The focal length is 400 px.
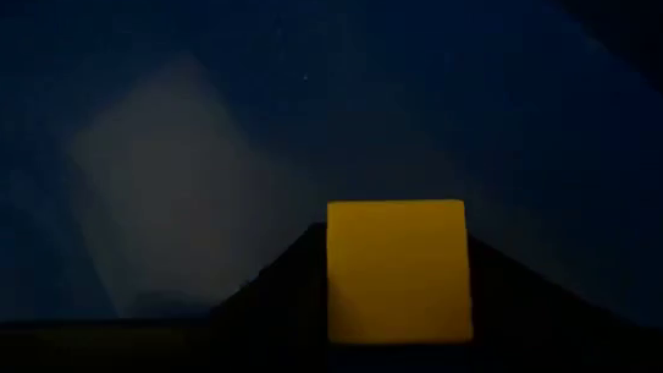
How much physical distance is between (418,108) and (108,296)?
99 millimetres

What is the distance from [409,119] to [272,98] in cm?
4.1

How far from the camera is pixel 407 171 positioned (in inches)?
4.36

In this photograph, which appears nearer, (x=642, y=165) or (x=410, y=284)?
(x=410, y=284)

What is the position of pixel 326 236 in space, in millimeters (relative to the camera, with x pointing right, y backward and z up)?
(-1, -96, -12)

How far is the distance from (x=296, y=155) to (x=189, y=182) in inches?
1.22

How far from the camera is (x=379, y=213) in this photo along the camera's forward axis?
9.1 centimetres

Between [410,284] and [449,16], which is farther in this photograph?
[449,16]

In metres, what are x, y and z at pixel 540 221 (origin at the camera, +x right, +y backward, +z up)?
(0.058, -0.107, -0.010)

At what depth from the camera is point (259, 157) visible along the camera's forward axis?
0.11 meters

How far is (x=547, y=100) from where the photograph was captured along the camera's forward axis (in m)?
0.12

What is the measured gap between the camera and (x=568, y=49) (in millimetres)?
119

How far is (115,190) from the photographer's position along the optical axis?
114 millimetres

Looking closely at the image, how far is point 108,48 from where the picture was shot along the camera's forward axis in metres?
0.12

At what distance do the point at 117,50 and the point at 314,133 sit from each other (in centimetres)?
6.8

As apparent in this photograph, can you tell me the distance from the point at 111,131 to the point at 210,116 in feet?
0.10

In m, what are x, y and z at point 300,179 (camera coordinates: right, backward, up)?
(-0.008, -0.112, 0.002)

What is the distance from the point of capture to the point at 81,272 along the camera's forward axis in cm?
10.8

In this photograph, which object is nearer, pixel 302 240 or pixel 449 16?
pixel 302 240

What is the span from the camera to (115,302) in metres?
0.10

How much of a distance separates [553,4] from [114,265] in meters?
0.15
